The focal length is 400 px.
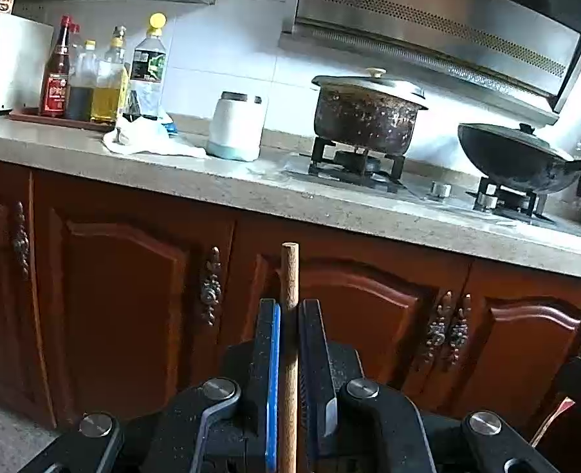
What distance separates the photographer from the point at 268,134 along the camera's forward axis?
112.8 cm

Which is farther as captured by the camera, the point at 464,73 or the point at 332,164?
the point at 464,73

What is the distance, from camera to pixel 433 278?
64.0 cm

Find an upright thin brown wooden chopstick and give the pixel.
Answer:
[288,442]

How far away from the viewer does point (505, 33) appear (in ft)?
2.936

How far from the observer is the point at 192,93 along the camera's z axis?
111.9 centimetres

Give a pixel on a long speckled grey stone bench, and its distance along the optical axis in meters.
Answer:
(175, 175), 0.597 meters

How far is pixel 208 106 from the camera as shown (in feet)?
3.705

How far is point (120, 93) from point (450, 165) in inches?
37.64

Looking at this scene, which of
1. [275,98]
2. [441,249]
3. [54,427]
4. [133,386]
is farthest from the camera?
[275,98]

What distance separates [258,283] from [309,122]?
0.634 meters

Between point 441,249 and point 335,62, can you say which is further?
point 335,62

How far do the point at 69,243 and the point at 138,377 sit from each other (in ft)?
1.015

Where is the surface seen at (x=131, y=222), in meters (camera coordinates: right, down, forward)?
(-0.273, -0.022, 0.646)

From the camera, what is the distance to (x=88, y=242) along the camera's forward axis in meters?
0.663

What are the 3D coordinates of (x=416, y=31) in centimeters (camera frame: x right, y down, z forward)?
(35.2, -56.2, 95.4)

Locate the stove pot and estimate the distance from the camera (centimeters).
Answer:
[365, 114], 73.3 centimeters

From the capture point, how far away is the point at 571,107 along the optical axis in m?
1.041

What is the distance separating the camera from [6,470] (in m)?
0.699

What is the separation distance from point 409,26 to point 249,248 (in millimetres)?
776
